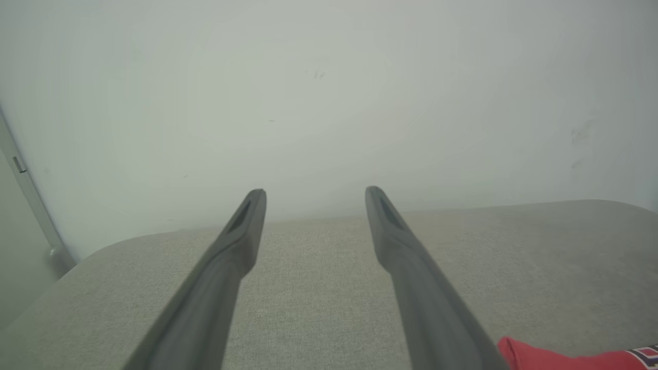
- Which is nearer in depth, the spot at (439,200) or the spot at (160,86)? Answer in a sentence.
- In the depth comparison of the spot at (439,200) and the spot at (160,86), the closer one is the spot at (160,86).
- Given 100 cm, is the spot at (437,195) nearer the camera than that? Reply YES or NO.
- YES
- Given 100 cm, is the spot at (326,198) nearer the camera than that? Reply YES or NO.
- YES
